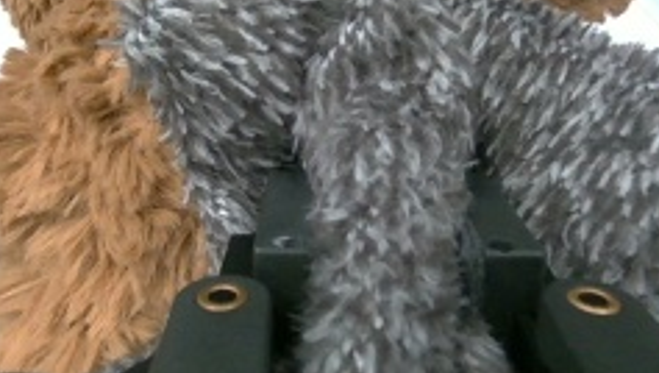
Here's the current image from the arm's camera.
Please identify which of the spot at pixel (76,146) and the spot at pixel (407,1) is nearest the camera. spot at pixel (407,1)
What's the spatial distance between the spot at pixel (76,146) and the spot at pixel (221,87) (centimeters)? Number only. 5.5
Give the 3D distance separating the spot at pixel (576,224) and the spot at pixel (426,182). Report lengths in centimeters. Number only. 2.8
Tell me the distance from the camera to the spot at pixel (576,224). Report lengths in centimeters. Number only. 9.3
